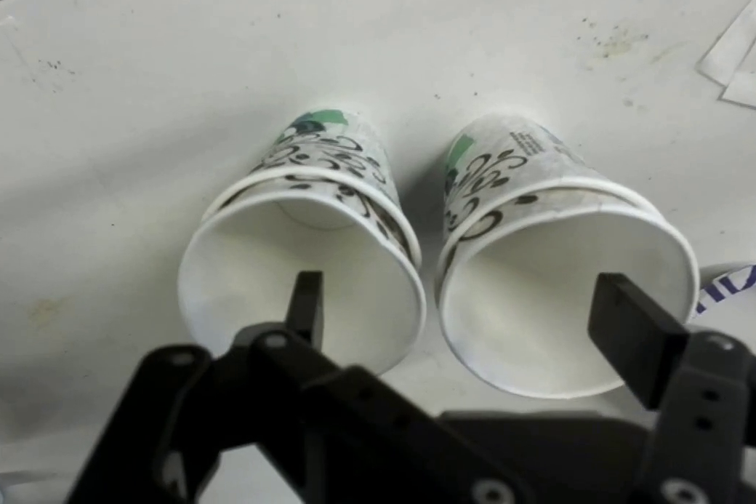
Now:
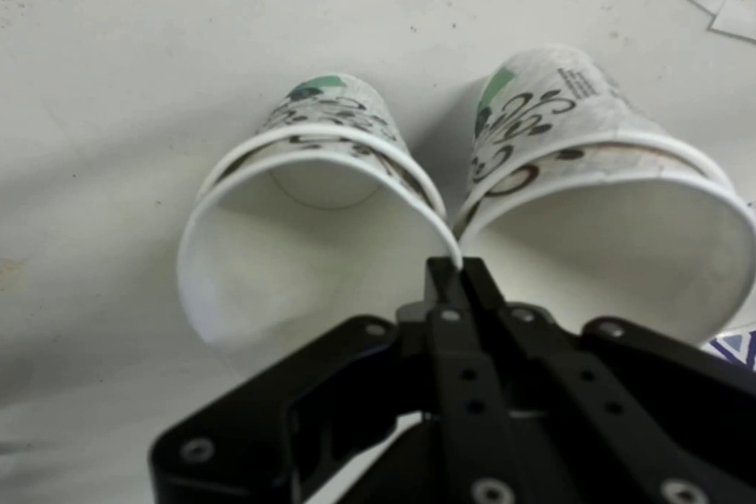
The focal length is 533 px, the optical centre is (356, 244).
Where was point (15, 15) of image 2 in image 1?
[65, 81]
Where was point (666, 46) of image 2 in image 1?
[679, 114]
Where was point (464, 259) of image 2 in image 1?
moved
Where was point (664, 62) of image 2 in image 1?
[677, 128]
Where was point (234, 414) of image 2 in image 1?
on the gripper
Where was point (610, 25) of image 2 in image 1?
[625, 94]
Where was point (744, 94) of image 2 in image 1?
[755, 158]
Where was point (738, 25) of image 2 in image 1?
[748, 96]
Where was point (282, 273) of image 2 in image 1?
hidden
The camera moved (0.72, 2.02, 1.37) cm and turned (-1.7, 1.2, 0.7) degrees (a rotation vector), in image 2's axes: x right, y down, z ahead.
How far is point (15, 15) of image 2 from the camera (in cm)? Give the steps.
Match in image 1: (65, 81)
Lens distortion: small
Without the rotation = (65, 81) rotated by (1.7, -1.2, -0.7) degrees = (45, 65)
Disparity in y = 65 − 15 = 50 px
Pixels from centre = 65 − 244 = -179 px
Depth = (focal length × move down − pixels from centre × move ahead) ÷ disparity = (533 × 2.02 − (-179) × 1.37) ÷ 50 = (1076.66 − (-245.23)) ÷ 50 = 1321.89 ÷ 50 = 26.4 cm
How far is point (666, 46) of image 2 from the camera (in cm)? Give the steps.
Match in image 1: (679, 114)
Lens distortion: small
Without the rotation = (679, 114) rotated by (1.7, -1.2, -0.7) degrees = (665, 95)
Disparity in y = 95 − 46 = 49 px
Pixels from centre = 95 − 244 = -149 px
Depth = (focal length × move down − pixels from centre × move ahead) ÷ disparity = (533 × 2.02 − (-149) × 1.37) ÷ 49 = (1076.66 − (-204.13)) ÷ 49 = 1280.79 ÷ 49 = 26.1 cm
